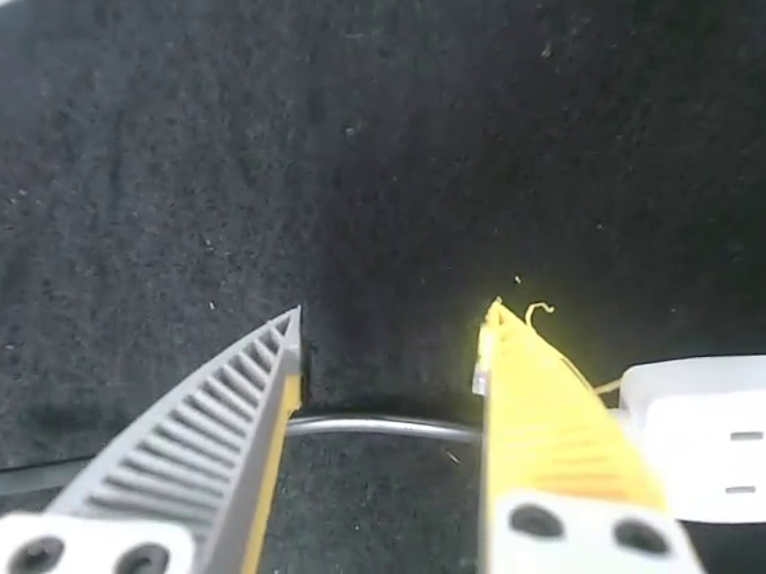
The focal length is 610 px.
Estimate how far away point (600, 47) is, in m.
0.123
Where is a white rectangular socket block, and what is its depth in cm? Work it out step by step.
Position in the image: (723, 425)
Endpoints: (718, 357), (718, 522)
Size in pixels = 522 - 357 = 165 px
Physical size ≈ 3.2 cm
Depth = focal length * physical size / size in pixels = 610 * 3.2 / 165 = 11.8 cm
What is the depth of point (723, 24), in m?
0.122
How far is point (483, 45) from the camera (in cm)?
12.4
